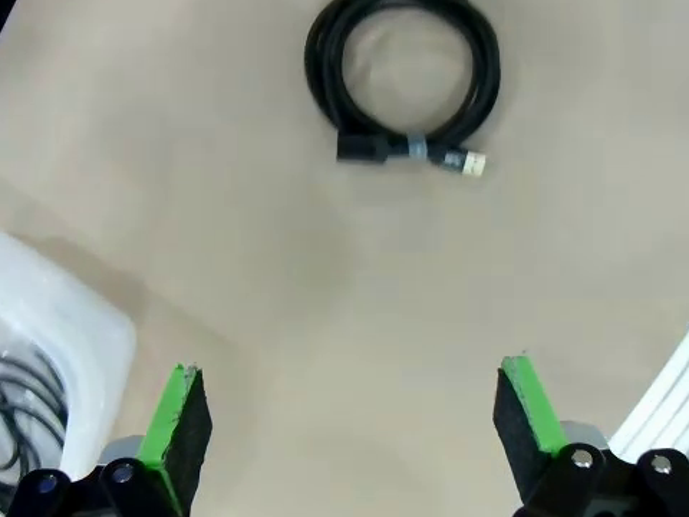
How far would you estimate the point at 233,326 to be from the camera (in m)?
0.369

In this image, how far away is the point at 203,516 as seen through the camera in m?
0.404

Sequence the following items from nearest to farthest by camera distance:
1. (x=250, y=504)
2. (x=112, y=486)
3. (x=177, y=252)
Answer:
(x=112, y=486)
(x=177, y=252)
(x=250, y=504)

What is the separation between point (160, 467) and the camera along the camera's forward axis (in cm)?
9.9

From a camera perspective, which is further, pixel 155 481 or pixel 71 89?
pixel 71 89

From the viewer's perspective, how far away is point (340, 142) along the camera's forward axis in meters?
0.309

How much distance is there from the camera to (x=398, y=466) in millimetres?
376

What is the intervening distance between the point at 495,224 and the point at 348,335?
12.7 cm

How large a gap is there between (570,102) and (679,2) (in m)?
0.127

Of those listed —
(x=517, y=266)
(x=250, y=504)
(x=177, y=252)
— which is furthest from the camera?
(x=250, y=504)

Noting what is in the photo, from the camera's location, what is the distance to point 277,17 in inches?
12.87

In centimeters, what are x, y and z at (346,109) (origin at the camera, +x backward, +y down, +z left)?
(-31.4, -9.2, -0.1)

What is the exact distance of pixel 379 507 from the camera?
38.4 cm

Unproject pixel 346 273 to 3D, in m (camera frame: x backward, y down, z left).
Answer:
(-0.353, 0.010, -0.001)

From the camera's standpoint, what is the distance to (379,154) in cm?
30.8

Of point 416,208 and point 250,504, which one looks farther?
point 250,504

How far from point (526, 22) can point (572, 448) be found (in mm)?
299

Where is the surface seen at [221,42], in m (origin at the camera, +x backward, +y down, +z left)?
(-0.334, -0.149, 0.086)

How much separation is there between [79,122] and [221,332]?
0.194m

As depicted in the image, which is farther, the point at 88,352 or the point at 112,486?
the point at 88,352

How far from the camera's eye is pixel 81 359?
0.268m

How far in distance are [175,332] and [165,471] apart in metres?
0.288

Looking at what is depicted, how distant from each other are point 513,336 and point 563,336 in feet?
0.124
